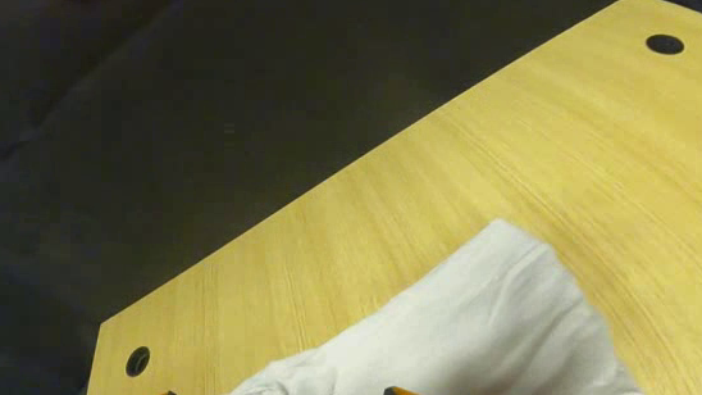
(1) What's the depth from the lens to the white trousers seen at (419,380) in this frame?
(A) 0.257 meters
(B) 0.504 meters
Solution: (A) 0.257 meters
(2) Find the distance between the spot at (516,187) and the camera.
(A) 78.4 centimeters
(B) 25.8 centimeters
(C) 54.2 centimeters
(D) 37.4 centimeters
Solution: (D) 37.4 centimeters
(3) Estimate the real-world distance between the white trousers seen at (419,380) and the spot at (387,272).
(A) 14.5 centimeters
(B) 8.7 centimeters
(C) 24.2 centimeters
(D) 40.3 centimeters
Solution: (A) 14.5 centimeters
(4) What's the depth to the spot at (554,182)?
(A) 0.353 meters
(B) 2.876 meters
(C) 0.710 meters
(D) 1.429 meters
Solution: (A) 0.353 meters
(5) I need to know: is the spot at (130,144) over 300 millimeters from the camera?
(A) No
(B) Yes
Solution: (B) Yes
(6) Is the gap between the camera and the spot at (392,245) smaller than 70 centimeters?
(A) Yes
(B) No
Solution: (A) Yes
